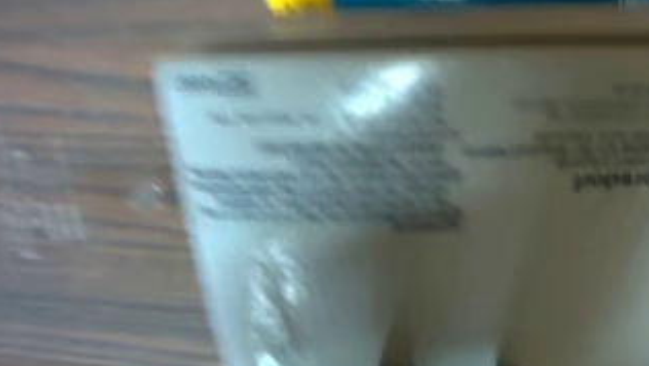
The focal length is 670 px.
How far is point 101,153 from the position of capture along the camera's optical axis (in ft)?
0.62

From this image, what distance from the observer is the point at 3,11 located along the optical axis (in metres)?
0.18

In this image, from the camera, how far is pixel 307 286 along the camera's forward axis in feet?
0.31

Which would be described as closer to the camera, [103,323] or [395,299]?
[395,299]

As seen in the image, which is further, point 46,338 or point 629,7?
point 46,338

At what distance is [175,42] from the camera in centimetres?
17.2

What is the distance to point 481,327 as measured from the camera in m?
0.09

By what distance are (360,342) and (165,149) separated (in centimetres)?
10.5

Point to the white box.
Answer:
(508,210)

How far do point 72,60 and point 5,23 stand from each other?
20mm

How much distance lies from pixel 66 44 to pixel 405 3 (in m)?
0.09

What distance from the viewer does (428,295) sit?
0.09 meters

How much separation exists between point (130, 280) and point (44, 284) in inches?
1.10

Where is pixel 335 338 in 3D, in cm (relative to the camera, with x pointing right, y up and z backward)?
(0.2, -2.2, -9.5)

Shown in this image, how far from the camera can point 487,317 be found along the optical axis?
0.09 metres

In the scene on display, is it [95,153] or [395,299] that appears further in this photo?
[95,153]

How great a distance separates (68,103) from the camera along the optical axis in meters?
0.19

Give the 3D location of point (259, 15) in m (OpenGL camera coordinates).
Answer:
(-0.015, 0.040, -0.163)
